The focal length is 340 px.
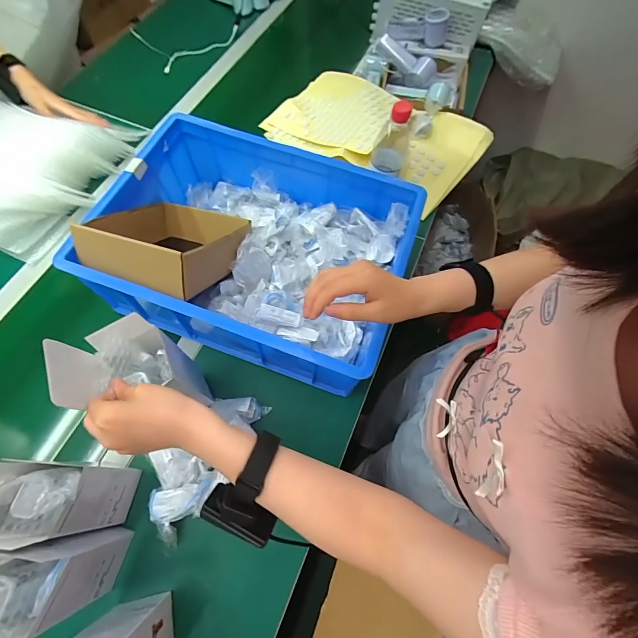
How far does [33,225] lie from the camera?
2.097 ft

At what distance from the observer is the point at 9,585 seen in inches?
12.82

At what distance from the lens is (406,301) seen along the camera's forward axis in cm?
34.5

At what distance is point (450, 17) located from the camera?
0.803 m

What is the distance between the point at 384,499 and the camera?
1.015 ft

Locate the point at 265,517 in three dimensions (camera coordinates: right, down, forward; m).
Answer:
(-0.050, 0.186, 0.315)

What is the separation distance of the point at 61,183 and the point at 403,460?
79.6cm

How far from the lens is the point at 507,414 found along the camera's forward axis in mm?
238

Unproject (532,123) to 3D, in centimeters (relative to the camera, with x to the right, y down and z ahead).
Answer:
(77.8, -71.3, 124.3)

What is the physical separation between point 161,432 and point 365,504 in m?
0.197

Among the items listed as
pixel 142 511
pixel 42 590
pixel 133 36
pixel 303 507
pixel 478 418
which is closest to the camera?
pixel 478 418

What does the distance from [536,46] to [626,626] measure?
138.5 cm

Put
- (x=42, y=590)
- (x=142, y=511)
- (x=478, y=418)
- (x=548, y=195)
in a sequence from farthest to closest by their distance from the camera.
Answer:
1. (x=548, y=195)
2. (x=142, y=511)
3. (x=42, y=590)
4. (x=478, y=418)

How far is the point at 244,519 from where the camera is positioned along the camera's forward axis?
31.3 cm

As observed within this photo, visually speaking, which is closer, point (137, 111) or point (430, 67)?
point (430, 67)

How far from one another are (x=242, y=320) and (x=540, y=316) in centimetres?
41.8

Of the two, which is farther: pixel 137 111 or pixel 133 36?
pixel 137 111

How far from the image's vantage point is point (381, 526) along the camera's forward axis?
0.287 meters

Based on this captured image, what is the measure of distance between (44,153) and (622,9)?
1.610 metres

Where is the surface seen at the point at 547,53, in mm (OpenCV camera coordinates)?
(690, -801, 1030)

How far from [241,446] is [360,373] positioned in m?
0.178

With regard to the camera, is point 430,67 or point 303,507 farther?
point 430,67

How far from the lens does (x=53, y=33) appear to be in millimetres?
1038
